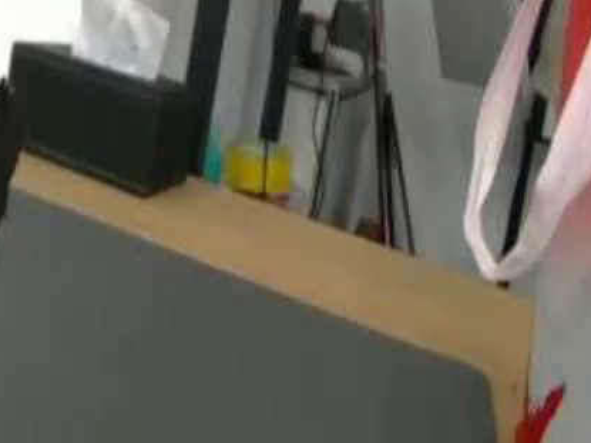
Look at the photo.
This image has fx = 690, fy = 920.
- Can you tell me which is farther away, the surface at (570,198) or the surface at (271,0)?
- My answer is the surface at (271,0).
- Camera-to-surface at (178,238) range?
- The depth is 712 millimeters.
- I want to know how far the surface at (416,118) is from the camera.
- Approximately 3244 millimeters.
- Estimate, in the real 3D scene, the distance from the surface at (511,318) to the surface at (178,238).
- It's about 363 millimeters.
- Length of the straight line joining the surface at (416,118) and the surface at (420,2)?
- Around 401 millimeters, point to point.
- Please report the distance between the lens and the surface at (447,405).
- 550 millimeters.
